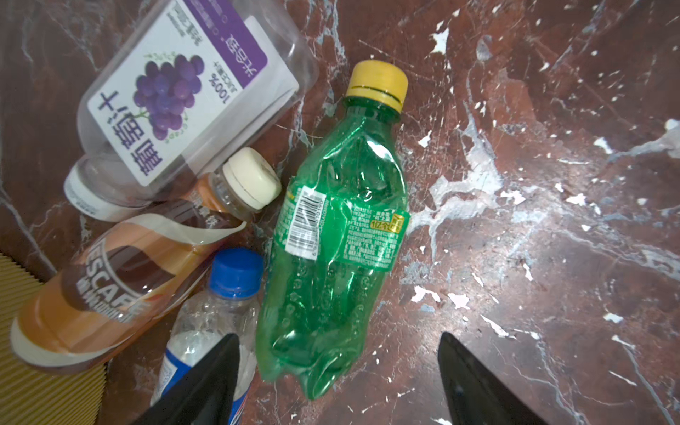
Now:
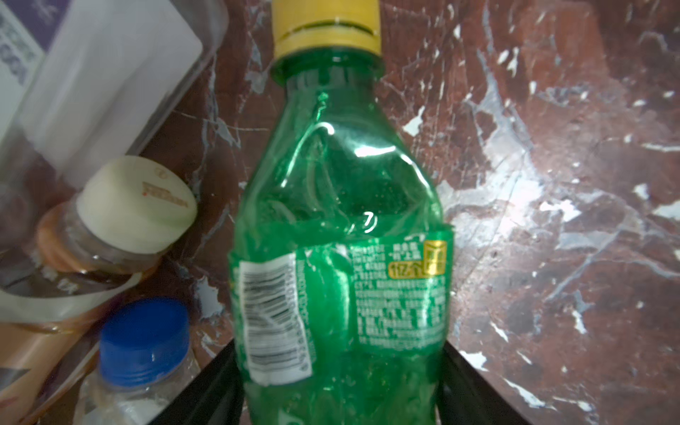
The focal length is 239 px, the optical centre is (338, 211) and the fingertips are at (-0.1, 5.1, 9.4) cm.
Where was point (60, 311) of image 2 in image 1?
[202, 238]
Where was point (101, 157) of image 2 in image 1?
[234, 146]
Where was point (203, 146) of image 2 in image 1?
[288, 146]
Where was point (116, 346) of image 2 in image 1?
[226, 267]
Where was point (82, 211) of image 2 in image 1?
[227, 173]
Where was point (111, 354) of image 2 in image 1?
[219, 270]
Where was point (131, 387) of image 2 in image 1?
[227, 299]
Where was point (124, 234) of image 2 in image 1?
[248, 191]
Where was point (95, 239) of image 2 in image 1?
[232, 192]
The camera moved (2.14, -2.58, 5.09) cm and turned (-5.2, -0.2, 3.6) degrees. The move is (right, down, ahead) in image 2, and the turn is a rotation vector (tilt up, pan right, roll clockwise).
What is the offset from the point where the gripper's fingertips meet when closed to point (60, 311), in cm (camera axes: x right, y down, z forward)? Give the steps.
Match in image 1: (202, 238)
Lens distortion: small
Without the rotation = (202, 238) rotated by (5.2, 0.2, -3.6) degrees = (205, 225)
Disparity in x = 205 - 60 = 145 px
Pixels from centre = 205 - 338 = -133 px
Depth = (focal length × move right - pixels from centre × move ahead) / disparity = (239 × 2.14 - (-133) × 5.09) / 145 = (511.46 - (-676.97)) / 145 = 1188.43 / 145 = 8.2 cm
Right of the camera ≈ -9.6 cm
Down from the camera ≈ 3.2 cm
From the fingertips = (right, down, depth) - fingertips = (-9.6, 3.2, 8.2) - (-0.1, 5.1, 9.4) = (-9.5, -1.9, -1.2) cm
Between the fingers? no
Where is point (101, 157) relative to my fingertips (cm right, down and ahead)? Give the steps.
Match in image 1: (234, 146)
Lens distortion: small
Without the rotation = (234, 146) rotated by (5.2, 0.2, -3.6) degrees = (227, 129)
Disparity in x = 227 - 101 = 126 px
Pixels from centre = 227 - 338 = -111 px
Depth = (focal length × move right - pixels from centre × move ahead) / disparity = (239 × 2.14 - (-111) × 5.09) / 126 = (511.46 - (-564.99)) / 126 = 1076.45 / 126 = 8.5 cm
Right of the camera = (x - centre x) × depth / focal length = (101 - 338) × 8.5 / 239 = -8.4 cm
Down from the camera = (y - centre y) × depth / focal length = (157 - 211) × 8.5 / 239 = -1.9 cm
From the fingertips = (right, down, depth) - fingertips = (-8.4, -1.9, 8.5) - (-0.1, 5.1, 9.4) = (-8.3, -7.0, -0.9) cm
Between the fingers? no
